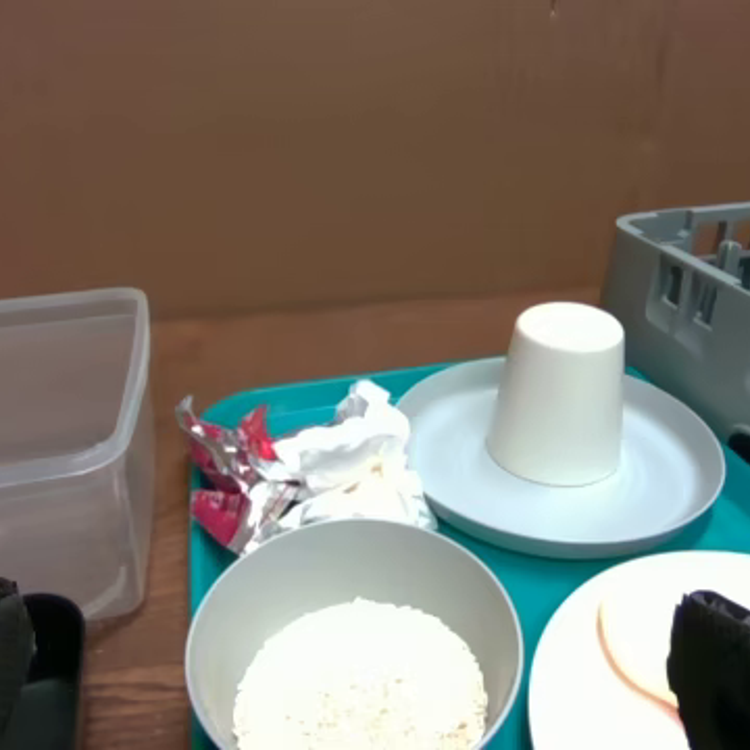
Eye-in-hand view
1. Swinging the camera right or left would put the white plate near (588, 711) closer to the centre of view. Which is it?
right
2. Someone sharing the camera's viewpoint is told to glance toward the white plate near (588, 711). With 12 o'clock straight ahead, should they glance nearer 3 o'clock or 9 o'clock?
3 o'clock
